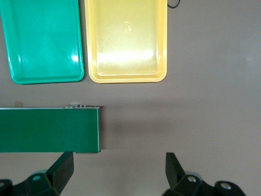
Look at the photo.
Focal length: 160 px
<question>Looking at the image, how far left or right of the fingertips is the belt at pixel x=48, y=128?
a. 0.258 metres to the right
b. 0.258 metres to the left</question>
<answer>b</answer>
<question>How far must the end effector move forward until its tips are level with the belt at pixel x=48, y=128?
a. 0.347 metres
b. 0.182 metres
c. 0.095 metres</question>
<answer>a</answer>
